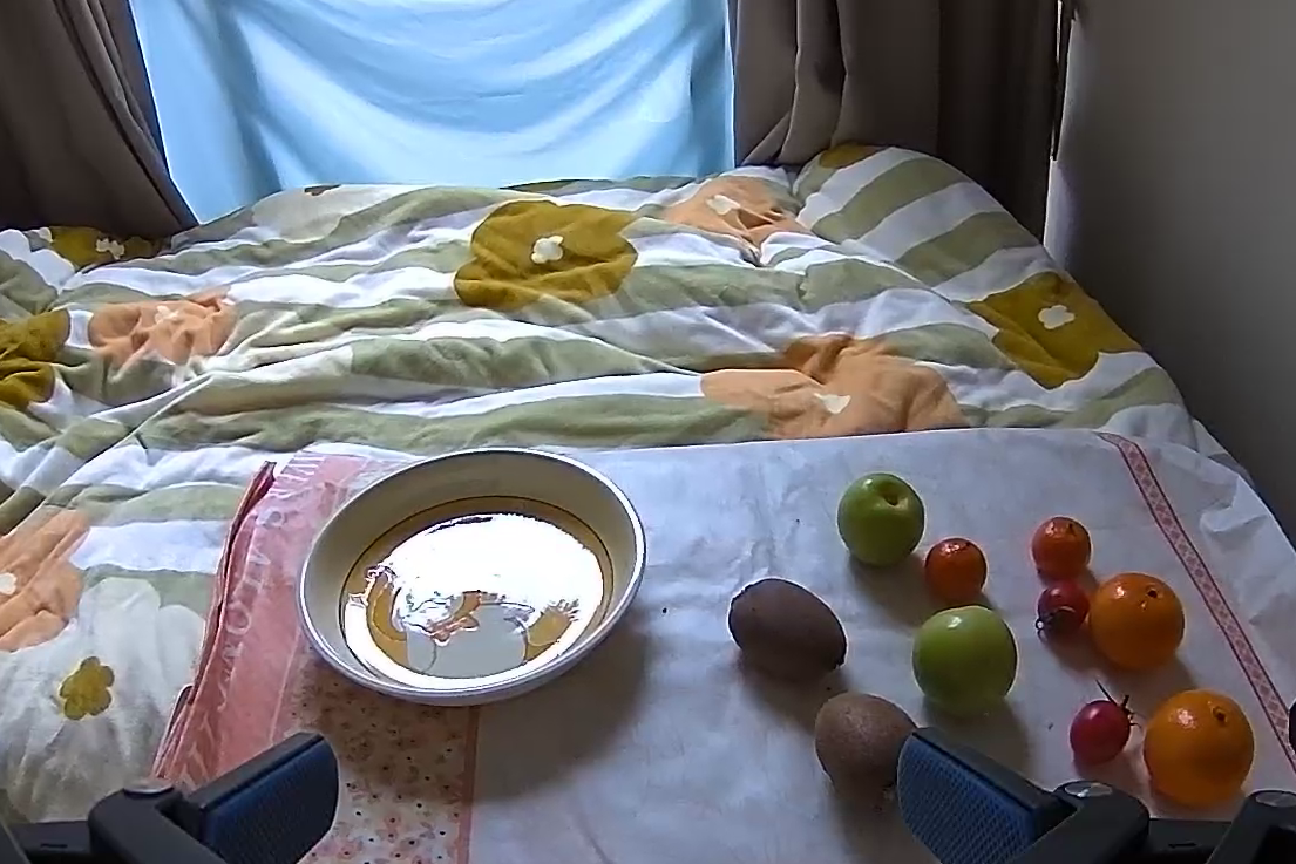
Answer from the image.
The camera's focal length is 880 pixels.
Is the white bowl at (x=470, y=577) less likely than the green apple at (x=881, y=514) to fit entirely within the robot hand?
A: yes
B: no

A

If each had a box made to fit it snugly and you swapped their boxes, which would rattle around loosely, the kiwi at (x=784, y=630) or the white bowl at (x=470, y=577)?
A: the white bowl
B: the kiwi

B

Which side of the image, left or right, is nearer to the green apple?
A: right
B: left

A

